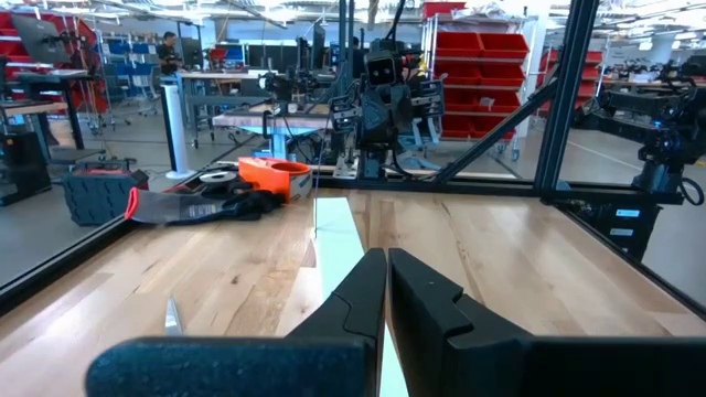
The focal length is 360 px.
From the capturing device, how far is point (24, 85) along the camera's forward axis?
3626 mm

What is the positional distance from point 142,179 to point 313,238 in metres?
2.755

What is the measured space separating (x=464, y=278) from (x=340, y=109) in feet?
1.110

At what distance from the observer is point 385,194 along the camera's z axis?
2.372ft

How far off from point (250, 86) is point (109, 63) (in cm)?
259.9

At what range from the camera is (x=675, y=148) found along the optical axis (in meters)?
0.701

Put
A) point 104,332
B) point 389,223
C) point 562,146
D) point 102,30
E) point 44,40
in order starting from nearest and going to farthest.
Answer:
point 104,332
point 389,223
point 562,146
point 44,40
point 102,30

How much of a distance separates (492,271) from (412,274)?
41.0 centimetres

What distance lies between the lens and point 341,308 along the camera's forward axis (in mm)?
67

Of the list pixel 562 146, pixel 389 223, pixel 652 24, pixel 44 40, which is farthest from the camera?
pixel 44 40

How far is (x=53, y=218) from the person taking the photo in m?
2.889

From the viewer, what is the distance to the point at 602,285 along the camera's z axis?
42.8cm

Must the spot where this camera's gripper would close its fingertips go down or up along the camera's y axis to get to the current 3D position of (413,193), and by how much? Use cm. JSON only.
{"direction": "up", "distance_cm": 3.6}

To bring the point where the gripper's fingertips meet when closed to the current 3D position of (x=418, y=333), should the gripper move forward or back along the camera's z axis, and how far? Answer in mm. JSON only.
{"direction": "back", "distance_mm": 34}

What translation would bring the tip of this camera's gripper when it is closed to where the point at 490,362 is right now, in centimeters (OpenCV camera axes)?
(0.7, 0.1, -6.5)

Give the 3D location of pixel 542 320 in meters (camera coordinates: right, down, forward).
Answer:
(0.193, 0.122, 0.366)

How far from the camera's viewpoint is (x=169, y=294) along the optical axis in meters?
0.401

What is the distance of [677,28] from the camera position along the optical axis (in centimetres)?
324.1

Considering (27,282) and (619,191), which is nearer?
(27,282)

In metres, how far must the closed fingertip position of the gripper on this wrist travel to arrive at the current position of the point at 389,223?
0.485

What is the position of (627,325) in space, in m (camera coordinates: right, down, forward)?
(0.277, 0.127, 0.360)

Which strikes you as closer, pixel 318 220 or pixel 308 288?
pixel 308 288

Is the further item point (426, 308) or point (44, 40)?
point (44, 40)

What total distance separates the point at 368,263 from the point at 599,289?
443 mm

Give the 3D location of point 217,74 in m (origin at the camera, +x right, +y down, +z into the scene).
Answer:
(-1.303, -1.207, 3.370)

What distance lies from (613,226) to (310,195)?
63.8 cm

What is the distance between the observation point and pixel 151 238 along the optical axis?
528 mm
